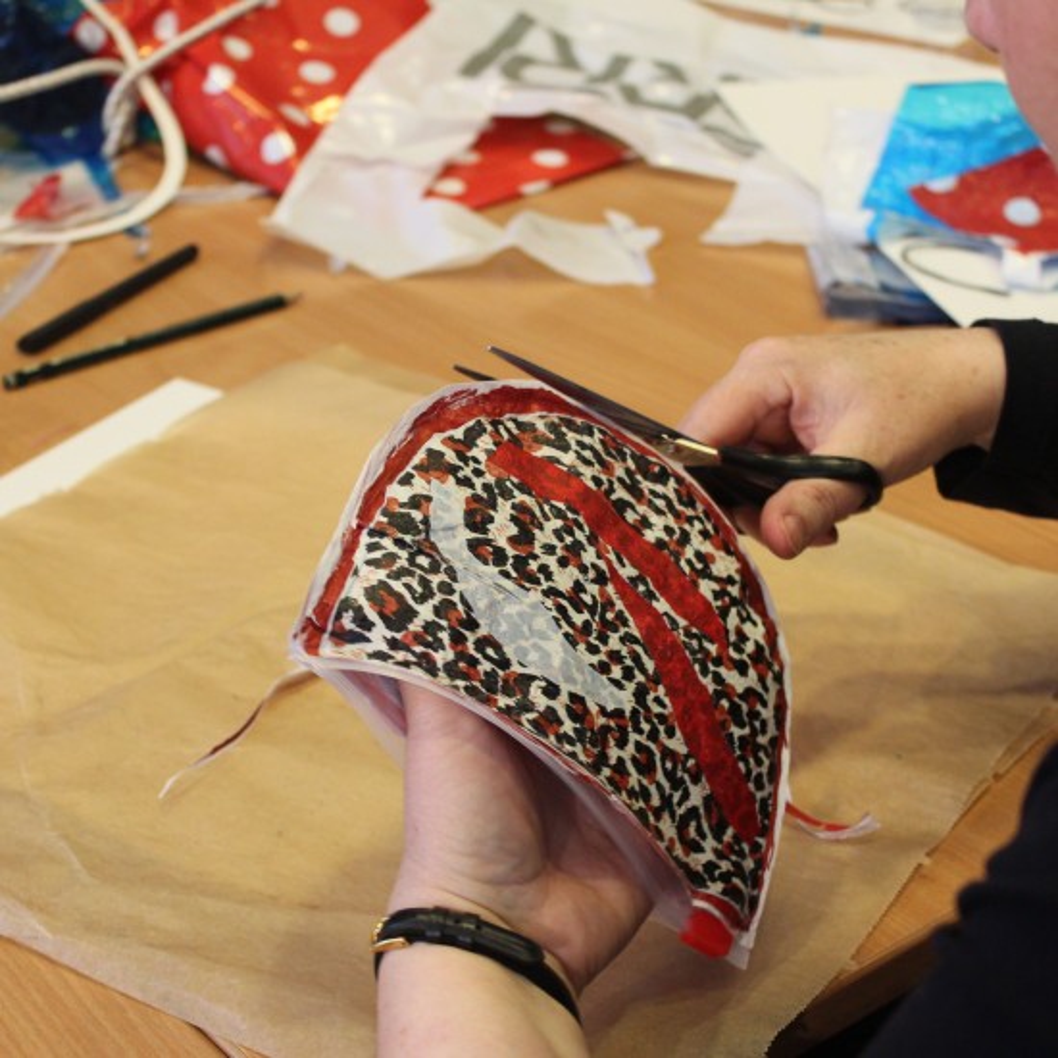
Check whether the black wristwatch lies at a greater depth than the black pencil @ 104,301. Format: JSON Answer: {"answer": false}
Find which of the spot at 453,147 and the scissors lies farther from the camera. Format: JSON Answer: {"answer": "spot at 453,147"}
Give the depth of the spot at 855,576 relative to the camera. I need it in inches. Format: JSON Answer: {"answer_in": 31.5}
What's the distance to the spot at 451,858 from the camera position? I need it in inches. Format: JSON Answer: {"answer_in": 23.4}
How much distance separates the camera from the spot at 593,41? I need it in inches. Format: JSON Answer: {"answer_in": 45.9}
